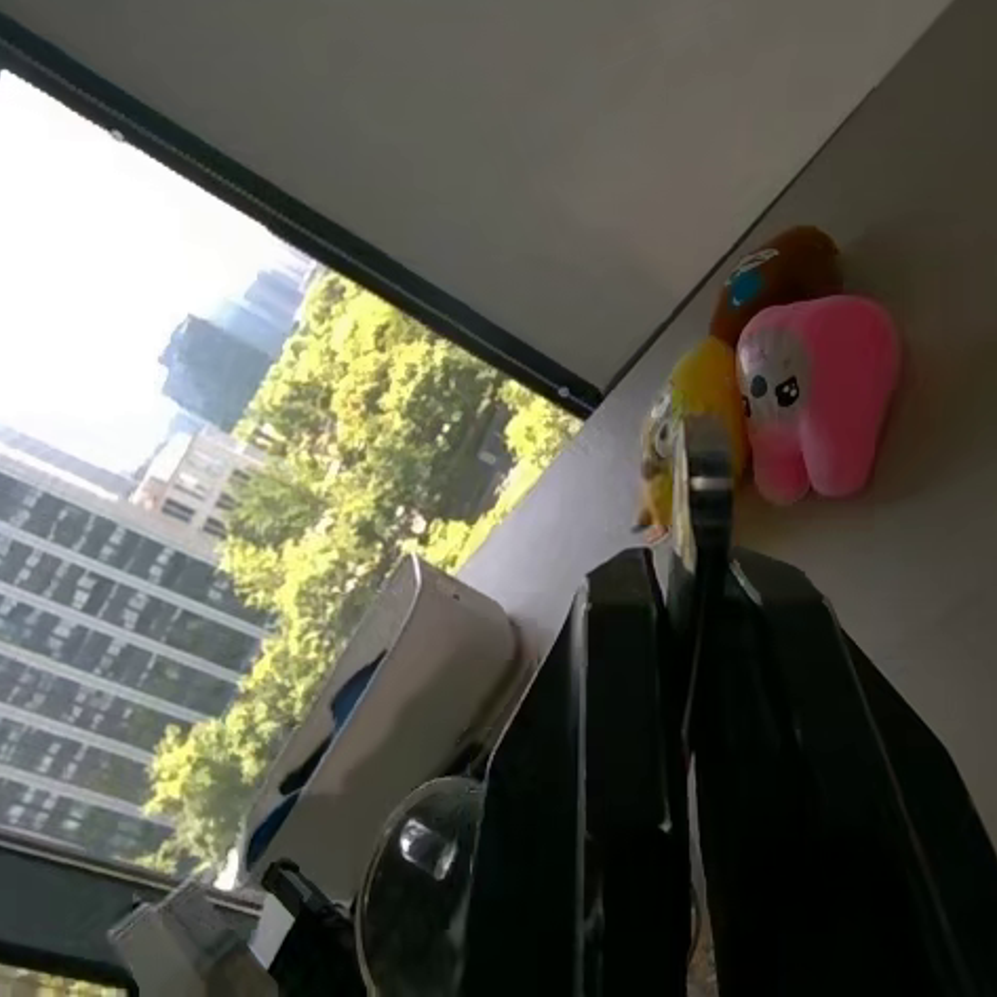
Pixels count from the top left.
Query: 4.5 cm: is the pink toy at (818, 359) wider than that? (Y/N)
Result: Y
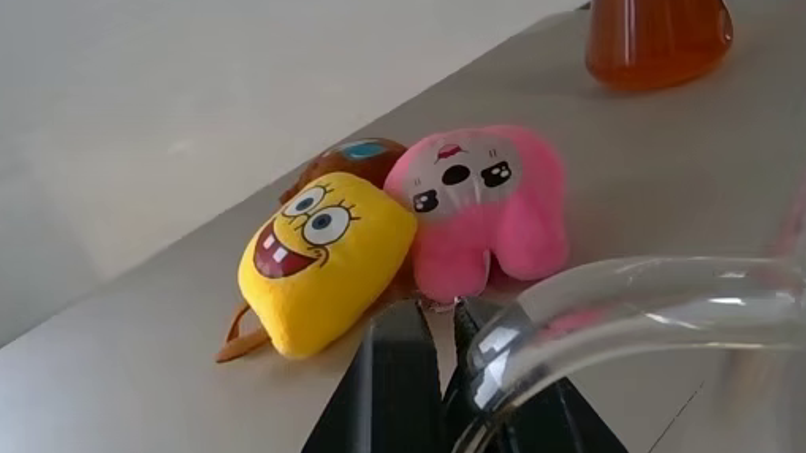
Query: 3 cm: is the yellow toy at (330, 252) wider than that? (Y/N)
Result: Y
